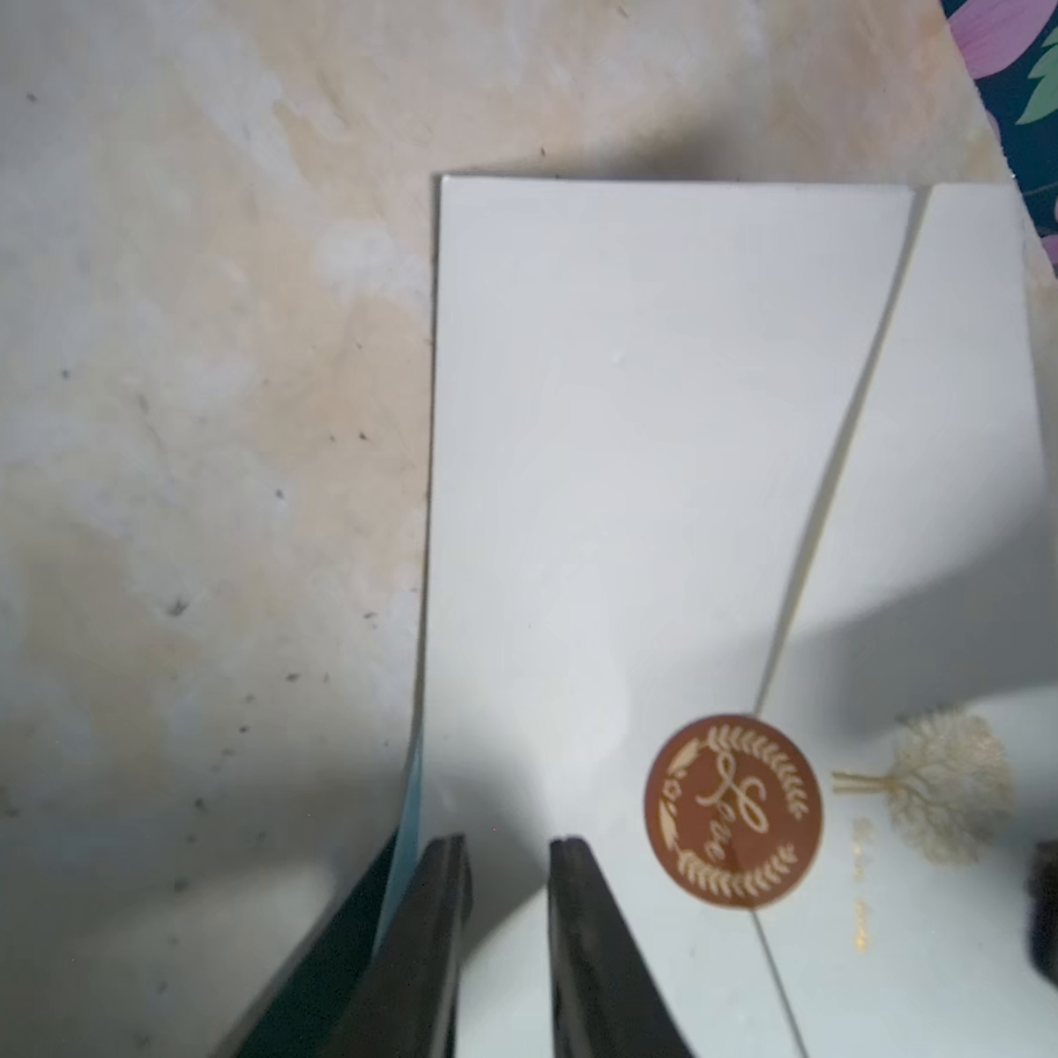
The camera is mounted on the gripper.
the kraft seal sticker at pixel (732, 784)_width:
3.6 centimeters.
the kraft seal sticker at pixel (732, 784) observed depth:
11.4 centimeters.
